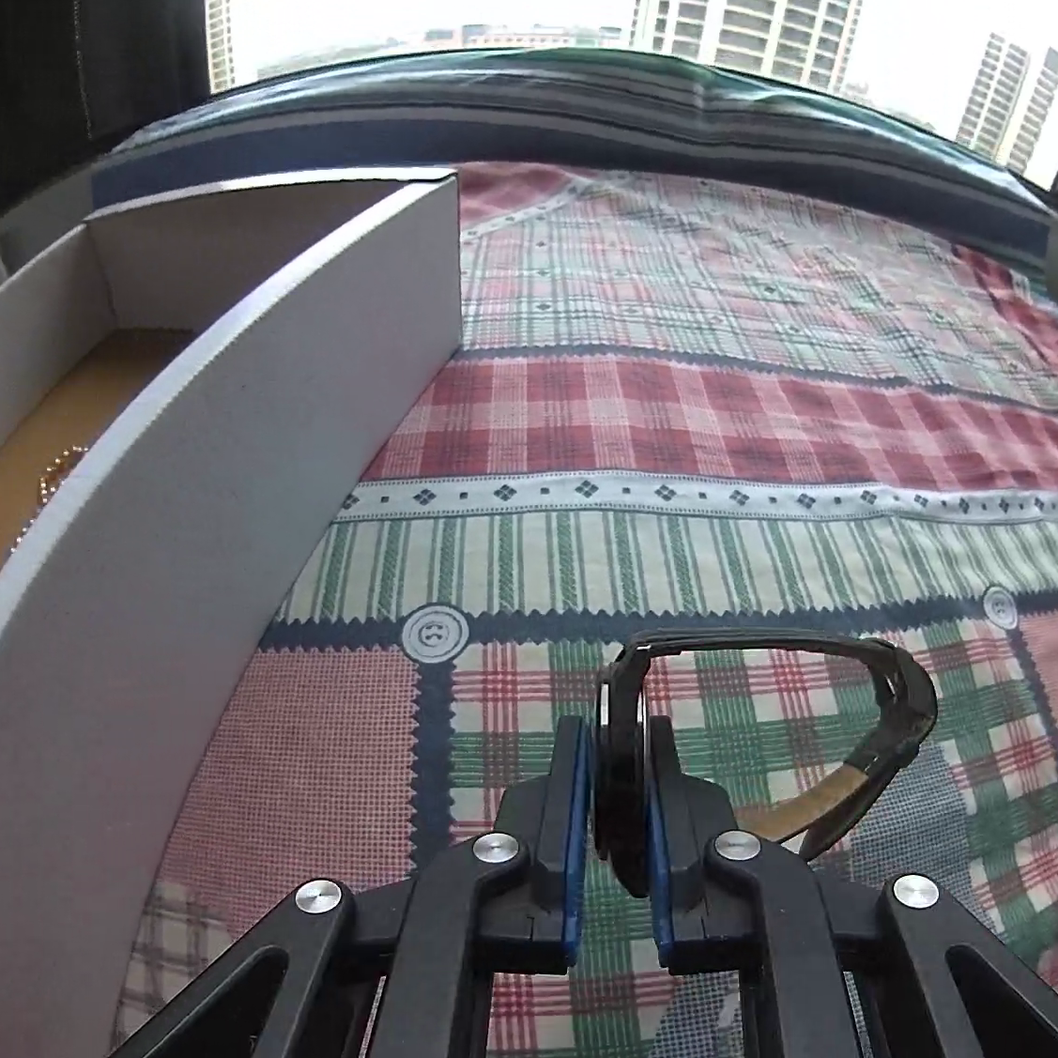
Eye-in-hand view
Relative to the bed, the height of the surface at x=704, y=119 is 3.1 inches.
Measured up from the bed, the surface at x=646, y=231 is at 0.0 inches.
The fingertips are 1.9 inches off the bed.
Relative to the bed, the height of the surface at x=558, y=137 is 1.7 inches.
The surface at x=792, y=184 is 1.0 inches above the bed.
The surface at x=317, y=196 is 3.6 inches above the bed.
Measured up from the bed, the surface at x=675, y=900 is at 3.7 inches.
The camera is 6.9 inches above the bed.
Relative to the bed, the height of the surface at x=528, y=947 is 3.7 inches.
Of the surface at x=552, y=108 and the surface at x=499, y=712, the surface at x=552, y=108 is higher.
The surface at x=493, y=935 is 3.7 inches above the bed.
